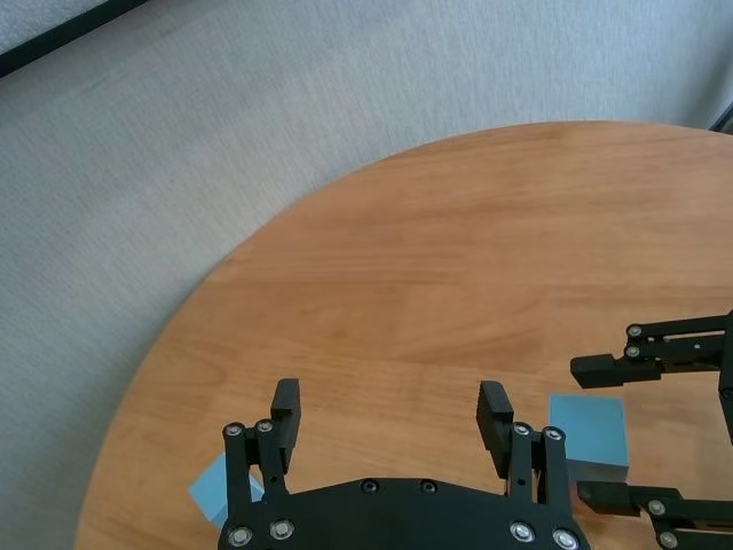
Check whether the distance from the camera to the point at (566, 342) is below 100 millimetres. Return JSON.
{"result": false}

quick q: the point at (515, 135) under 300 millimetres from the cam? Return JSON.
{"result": false}

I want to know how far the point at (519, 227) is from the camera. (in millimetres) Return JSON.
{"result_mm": 376}

